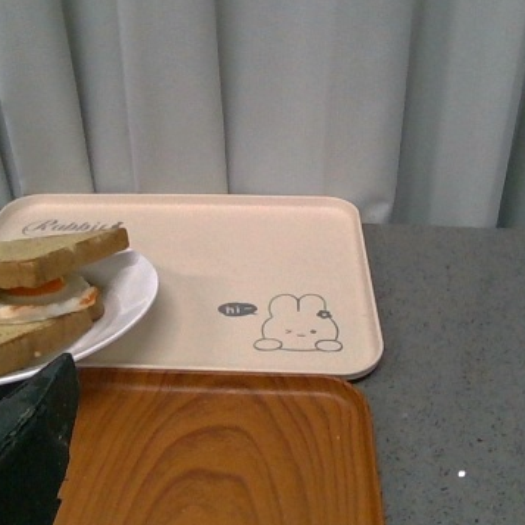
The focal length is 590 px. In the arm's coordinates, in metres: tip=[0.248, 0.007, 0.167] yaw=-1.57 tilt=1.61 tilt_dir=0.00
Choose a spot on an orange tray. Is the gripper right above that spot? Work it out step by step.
Orange tray: pixel (213, 480)
Going straight down, the gripper lands: below the picture
Error right in the picture: about -0.042 m
Error up in the picture: about 0.164 m
Picture right, in the arm's axes = (cos(yaw), sin(yaw)) = (cos(-1.57), sin(-1.57)) = (0.001, -1.000)
Picture up, in the arm's axes = (-sin(yaw), cos(yaw)) = (1.000, 0.001)
Move = error right * picture right + error up * picture up = -0.042 * (0.001, -1.000) + 0.164 * (1.000, 0.001) = (0.164, 0.042) m
Goal = tip + move = (0.248, 0.007) + (0.164, 0.042) = (0.412, 0.049) m
Distance to move = sqrt(0.164^2 + 0.042^2) = 0.169 m
Lined up (within 0.02 m)? 0.169 >= 0.02, so no
